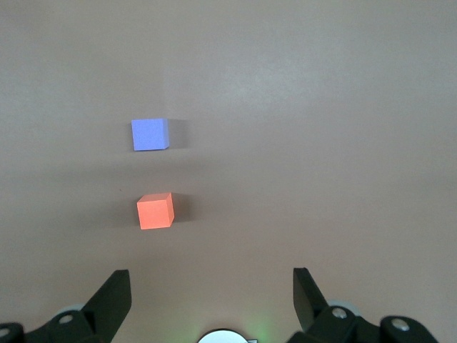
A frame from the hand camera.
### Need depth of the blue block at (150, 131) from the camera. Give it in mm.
Roughly 542 mm

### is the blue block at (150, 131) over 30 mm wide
Yes

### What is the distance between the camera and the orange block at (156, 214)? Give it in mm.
Roughly 575 mm

